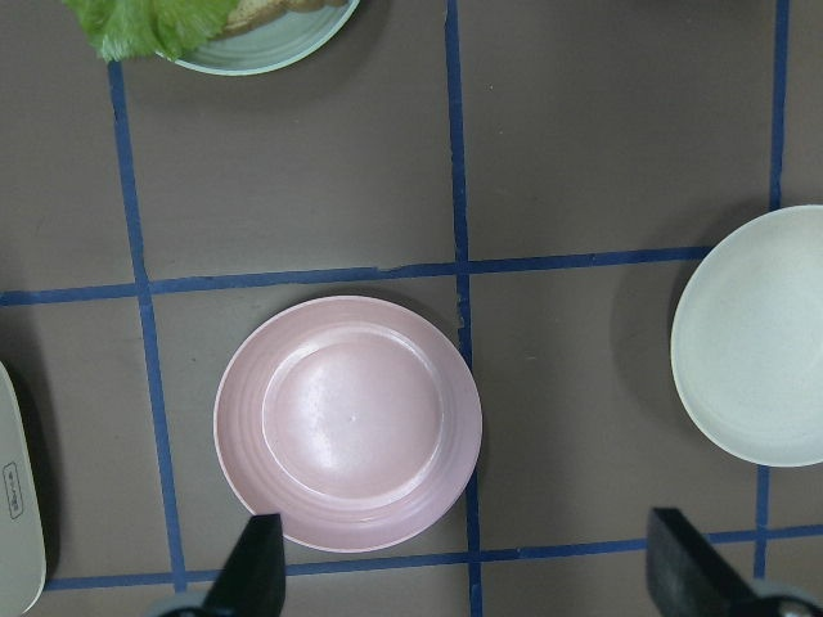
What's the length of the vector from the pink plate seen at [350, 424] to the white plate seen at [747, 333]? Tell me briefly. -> I get 32.1 centimetres.
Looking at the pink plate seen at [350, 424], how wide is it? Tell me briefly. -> I'd estimate 20.3 centimetres.
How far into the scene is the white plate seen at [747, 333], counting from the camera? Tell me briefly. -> 46.9 centimetres, roughly.
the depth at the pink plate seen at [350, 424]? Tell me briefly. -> Close to 47.3 centimetres.
